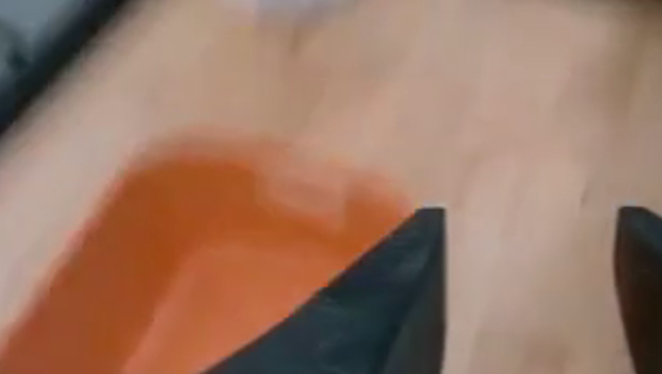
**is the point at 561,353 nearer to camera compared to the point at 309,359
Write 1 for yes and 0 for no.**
0

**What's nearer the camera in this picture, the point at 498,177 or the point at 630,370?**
the point at 630,370

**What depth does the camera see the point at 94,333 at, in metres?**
about 0.342 m

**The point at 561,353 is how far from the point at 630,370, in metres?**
about 0.036 m

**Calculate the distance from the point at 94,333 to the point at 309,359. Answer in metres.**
about 0.297 m

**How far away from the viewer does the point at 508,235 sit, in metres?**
about 0.388 m

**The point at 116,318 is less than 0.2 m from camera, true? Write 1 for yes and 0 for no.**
0

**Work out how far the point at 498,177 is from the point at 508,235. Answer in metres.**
about 0.040 m

